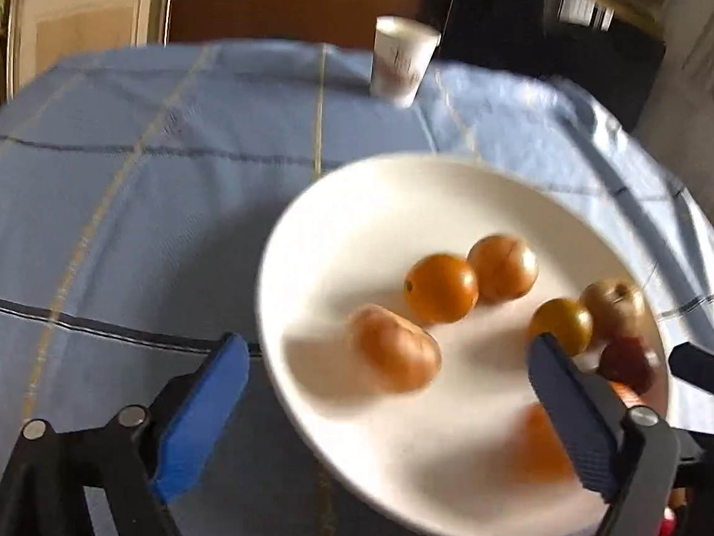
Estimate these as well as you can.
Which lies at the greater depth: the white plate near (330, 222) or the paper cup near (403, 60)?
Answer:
The paper cup.
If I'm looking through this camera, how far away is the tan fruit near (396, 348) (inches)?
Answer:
6.1 in.
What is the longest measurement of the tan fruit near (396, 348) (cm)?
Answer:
4.5 cm.
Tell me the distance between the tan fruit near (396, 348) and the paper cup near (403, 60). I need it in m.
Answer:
0.325 m.
